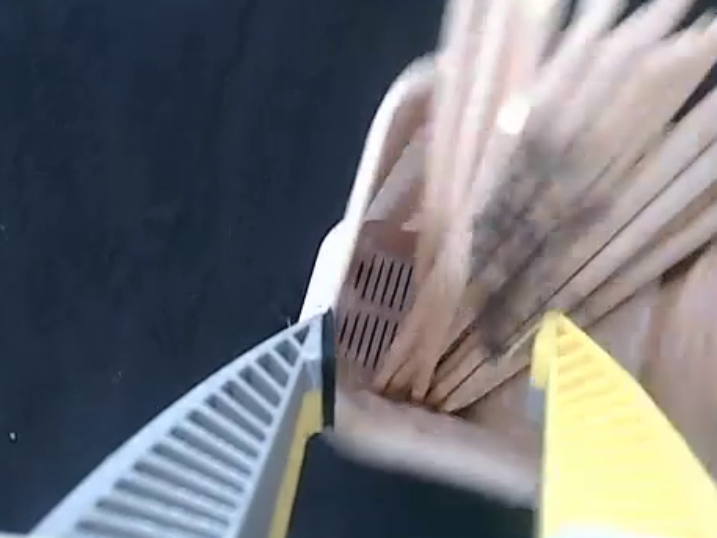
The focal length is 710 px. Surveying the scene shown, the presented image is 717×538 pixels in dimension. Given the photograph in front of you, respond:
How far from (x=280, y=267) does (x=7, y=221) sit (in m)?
0.110

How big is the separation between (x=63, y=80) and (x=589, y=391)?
258 mm

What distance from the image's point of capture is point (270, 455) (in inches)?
3.89

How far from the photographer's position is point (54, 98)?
291mm

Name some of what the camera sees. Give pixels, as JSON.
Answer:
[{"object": "chopsticks", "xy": [589, 121]}]

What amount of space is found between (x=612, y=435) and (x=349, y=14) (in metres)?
0.248

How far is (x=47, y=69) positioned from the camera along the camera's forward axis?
0.292 meters

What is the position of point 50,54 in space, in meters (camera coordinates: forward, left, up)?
(0.292, 0.127, 0.089)

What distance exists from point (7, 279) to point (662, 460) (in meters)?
0.262

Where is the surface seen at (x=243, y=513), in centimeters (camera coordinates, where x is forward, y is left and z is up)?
(8.7, 1.4, -2.9)

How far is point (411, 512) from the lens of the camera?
0.298 metres

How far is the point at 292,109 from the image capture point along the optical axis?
301 millimetres

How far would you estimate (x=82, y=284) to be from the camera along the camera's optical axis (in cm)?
28.9

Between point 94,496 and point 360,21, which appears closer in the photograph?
point 94,496

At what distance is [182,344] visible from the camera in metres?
0.292

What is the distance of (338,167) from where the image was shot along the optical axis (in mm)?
302

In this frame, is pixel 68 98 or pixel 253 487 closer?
pixel 253 487
